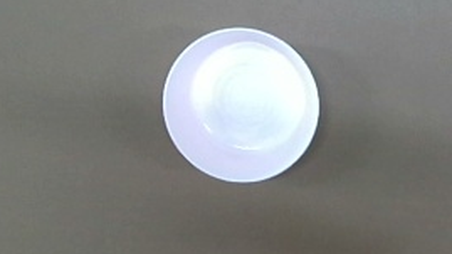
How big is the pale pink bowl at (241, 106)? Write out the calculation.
Real size ≈ 12.7 cm
Opposite edges: (185, 49), (297, 161)
Apparent size = √((297 - 185)² + (161 - 49)²) = 158 px
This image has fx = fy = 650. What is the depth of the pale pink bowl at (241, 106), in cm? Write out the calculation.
Distance from the camera = focal length · real size / apparent size = 650 · 12.7 / 158 = 52.2 cm
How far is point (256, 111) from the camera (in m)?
0.541
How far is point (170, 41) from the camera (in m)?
0.527
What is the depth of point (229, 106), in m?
0.540
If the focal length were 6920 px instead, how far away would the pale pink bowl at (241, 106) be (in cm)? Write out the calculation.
Distance from the camera = focal length · real size / apparent size = 6920 · 12.7 / 158 = 556.2 cm
